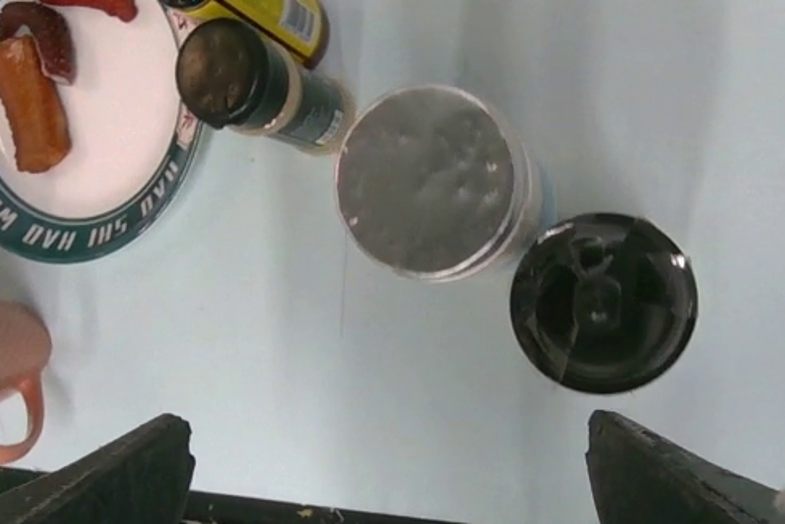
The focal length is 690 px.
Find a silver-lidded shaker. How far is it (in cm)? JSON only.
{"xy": [434, 180], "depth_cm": 20.2}
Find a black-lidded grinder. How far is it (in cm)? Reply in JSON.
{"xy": [602, 301], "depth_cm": 22.5}
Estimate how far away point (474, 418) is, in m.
0.362
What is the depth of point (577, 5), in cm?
32.2
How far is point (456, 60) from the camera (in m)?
0.341
